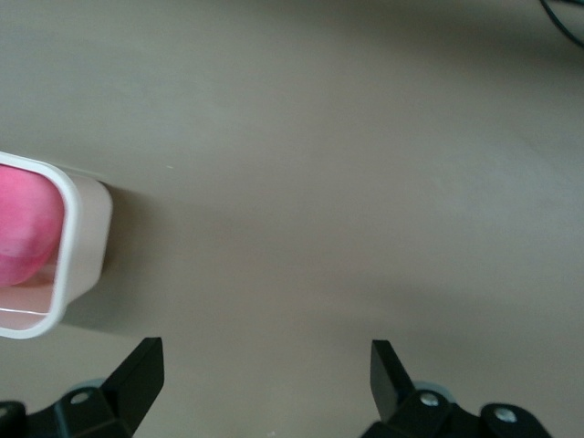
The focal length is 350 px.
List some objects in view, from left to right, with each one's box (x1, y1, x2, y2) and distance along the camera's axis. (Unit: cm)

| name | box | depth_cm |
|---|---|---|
| white plastic container | [0, 151, 112, 339] | 47.8 |
| pink ball | [0, 165, 65, 287] | 44.9 |

